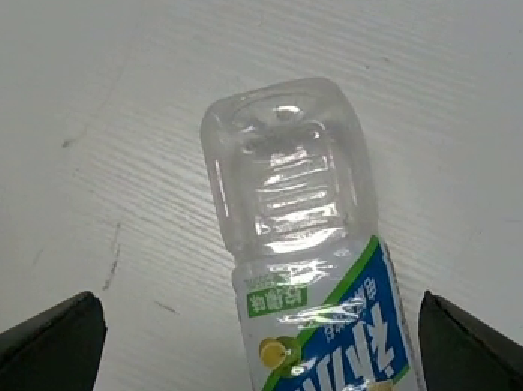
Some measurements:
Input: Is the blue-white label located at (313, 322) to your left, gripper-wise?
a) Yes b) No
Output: b
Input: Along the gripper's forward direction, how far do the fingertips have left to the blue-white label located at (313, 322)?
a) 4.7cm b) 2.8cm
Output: b
